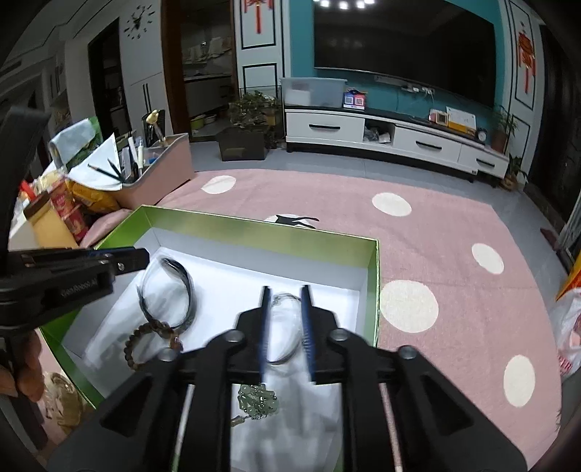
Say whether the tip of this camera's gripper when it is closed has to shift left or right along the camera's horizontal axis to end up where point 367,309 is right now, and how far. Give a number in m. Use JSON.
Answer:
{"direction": "right", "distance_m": 0.060}

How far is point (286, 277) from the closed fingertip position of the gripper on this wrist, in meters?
0.11

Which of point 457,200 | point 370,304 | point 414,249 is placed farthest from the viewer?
point 457,200

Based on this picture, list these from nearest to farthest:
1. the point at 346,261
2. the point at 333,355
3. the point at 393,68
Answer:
the point at 333,355
the point at 346,261
the point at 393,68

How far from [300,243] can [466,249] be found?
269 mm

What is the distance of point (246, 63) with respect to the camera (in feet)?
5.01

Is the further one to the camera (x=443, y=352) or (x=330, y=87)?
(x=330, y=87)

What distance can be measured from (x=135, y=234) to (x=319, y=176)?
0.33 metres

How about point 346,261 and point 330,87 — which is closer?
point 346,261

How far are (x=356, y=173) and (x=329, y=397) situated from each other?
148.0 cm

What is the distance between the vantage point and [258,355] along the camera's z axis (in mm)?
71

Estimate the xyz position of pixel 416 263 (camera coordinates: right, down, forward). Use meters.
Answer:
(0.164, 0.034, 0.250)

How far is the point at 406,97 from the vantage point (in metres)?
1.42

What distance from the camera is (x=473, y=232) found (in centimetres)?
28.9

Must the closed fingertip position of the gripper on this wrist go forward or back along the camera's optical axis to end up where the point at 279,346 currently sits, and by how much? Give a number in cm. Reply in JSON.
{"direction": "forward", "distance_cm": 5.1}

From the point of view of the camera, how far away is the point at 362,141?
1.52 m

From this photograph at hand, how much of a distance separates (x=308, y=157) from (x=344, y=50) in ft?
3.25

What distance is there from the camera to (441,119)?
1380 millimetres

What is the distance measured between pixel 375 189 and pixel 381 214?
7.4cm

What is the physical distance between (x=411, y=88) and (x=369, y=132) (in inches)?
23.93

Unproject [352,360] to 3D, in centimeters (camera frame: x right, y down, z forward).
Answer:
(2.2, 4.1, 6.4)

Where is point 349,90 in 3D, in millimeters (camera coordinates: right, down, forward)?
(485, -1148, 1441)

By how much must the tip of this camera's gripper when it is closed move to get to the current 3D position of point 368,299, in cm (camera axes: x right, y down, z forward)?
(6.2, 1.3, 3.2)

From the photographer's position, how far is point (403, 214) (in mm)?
331

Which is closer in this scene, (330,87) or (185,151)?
(185,151)

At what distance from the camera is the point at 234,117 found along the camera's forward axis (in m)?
1.69

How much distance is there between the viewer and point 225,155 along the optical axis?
5.464 ft
